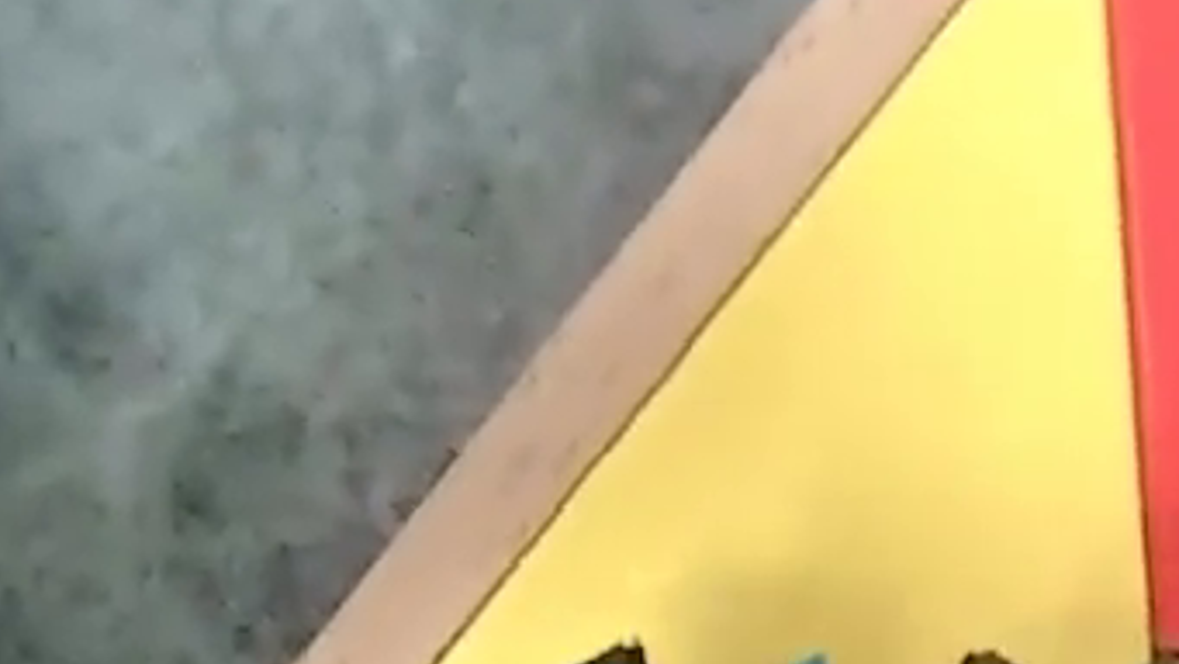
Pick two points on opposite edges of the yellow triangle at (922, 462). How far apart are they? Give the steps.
Actual span ≈ 4.7 cm
Edges: (724, 304), (1149, 643)
Span in pixels = √((1149 − 724)² + (643 − 304)²) = 544 px
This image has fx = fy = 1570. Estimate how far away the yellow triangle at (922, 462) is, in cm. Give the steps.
Depth = focal length × actual span / span in pixels = 1570 × 4.7 / 544 = 13.6 cm
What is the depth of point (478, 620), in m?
0.137
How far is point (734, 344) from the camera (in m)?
0.134
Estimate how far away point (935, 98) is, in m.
0.132
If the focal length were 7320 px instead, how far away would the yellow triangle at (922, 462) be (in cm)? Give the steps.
Depth = focal length × actual span / span in pixels = 7320 × 4.7 / 544 = 63.2 cm
